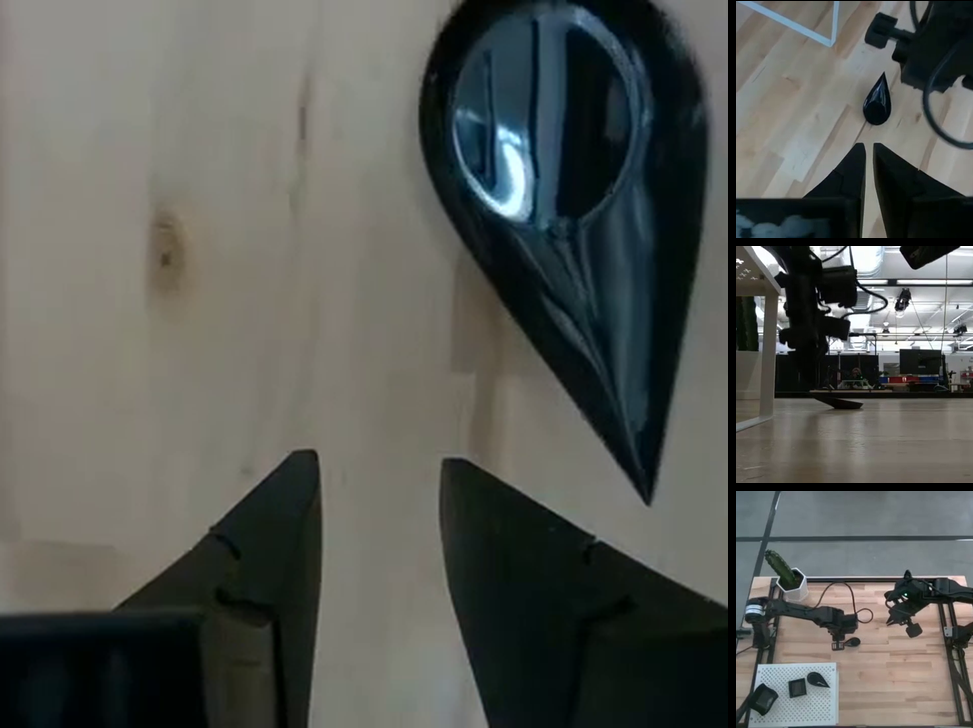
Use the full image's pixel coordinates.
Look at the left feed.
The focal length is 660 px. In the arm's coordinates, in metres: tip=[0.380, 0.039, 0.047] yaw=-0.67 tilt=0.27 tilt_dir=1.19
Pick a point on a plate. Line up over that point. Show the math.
Plate: pixel (566, 180)
Going straight down, the gripper lands at: (387, 443)
Error right in the picture ≈ 0.032 m
Error up in the picture ≈ 0.052 m
Picture right, in the arm's axes = (cos(yaw), sin(yaw)) = (cos(-0.67), sin(-0.67)) = (0.784, -0.621)
Picture up, in the arm's axes = (-sin(yaw), cos(yaw)) = (0.621, 0.784)
Move = error right × picture right + error up × picture up = 0.032 × (0.784, -0.621) + 0.052 × (0.621, 0.784) = (0.057, 0.021) m
Target = tip + move = (0.380, 0.039) + (0.057, 0.021) = (0.437, 0.060) m
Distance to move = √(0.057² + 0.021²) = 0.061 m
Lined up to begin with (within 0.02 m)? 0.061 ≥ 0.02, so no
